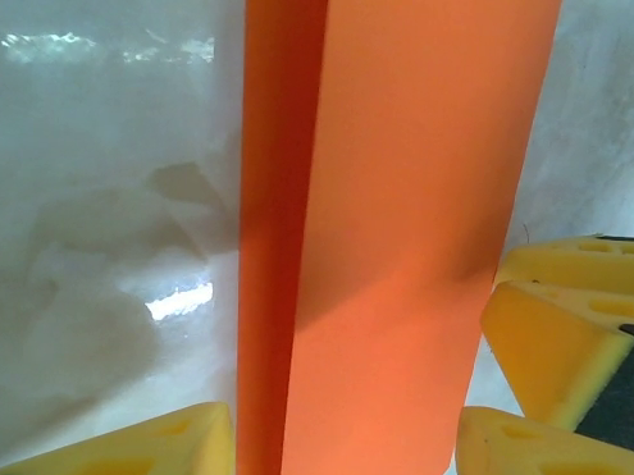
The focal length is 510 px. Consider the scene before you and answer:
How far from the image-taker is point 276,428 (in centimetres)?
11.6

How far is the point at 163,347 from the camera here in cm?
10.2

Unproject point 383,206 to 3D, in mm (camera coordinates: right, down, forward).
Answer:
(15, -7, 111)

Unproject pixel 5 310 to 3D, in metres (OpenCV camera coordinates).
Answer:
(-0.050, 0.012, 0.082)

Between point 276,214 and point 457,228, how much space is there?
5.8 centimetres

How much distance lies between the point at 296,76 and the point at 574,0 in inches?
4.17

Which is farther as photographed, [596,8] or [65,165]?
[596,8]

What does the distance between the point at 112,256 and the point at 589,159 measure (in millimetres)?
172

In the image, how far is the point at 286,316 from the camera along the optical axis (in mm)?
105

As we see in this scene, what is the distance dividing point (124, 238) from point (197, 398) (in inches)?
1.67

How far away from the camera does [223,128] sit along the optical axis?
0.094 metres

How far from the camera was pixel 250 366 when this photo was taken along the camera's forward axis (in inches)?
4.50

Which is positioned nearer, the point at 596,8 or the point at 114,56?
the point at 114,56

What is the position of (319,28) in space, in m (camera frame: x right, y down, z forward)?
(0.001, -0.036, 0.087)

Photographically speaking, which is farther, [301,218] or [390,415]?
[390,415]

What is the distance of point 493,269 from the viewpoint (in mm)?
160

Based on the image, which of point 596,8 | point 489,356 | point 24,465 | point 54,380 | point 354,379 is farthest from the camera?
point 489,356

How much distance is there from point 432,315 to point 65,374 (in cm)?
9.3

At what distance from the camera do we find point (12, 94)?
73mm

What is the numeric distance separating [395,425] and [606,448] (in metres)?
0.086

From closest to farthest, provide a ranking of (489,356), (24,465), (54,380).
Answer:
(24,465) → (54,380) → (489,356)

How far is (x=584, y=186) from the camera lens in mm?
191

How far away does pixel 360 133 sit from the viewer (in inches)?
3.91
